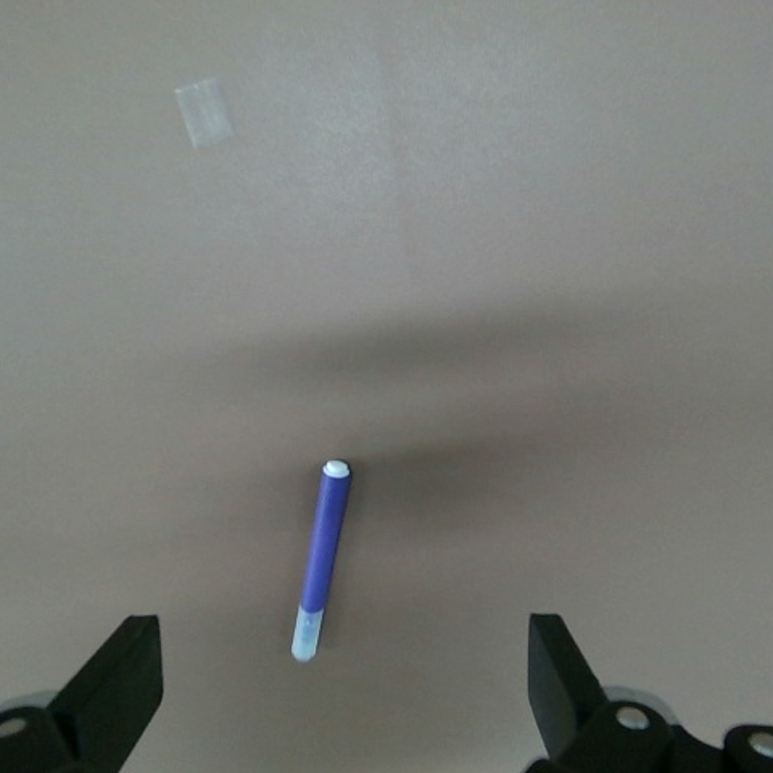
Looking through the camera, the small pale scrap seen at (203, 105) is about 32 centimetres away.
